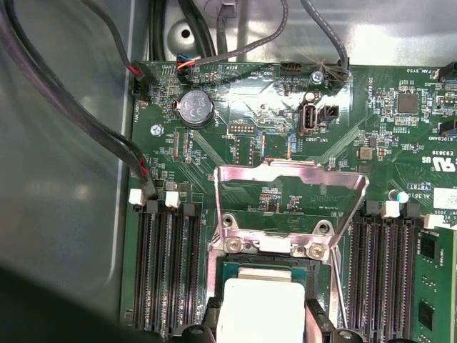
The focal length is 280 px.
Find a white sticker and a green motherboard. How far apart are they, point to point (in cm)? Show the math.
White sticker: at (445, 196), depth ≈ 15.7 cm
Green motherboard: at (378, 128), depth ≈ 16.2 cm
Difference across the image ≈ 5.2 cm
Depth difference = 16.2 − 15.7 = 0.5 cm
Straight-line distance = √(difference across the image² + depth difference²) = √(5.2² + 0.5²) = 5.2 cm
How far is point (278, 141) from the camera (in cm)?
16.6
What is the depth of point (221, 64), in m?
0.17
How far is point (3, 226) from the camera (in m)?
0.09
